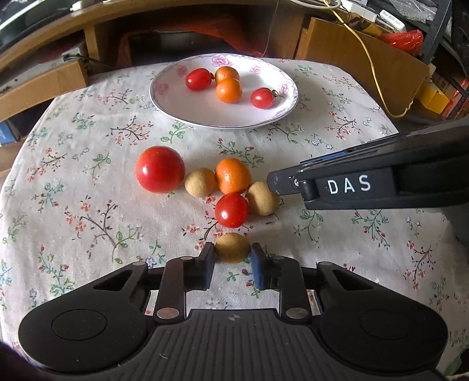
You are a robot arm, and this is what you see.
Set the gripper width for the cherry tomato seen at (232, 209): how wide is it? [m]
Just about 0.028 m.
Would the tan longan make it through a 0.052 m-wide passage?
yes
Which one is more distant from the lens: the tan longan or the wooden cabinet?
Probably the wooden cabinet.
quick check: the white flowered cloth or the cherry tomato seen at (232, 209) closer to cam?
Should be the cherry tomato.
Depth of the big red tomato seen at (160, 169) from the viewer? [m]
0.165 m.
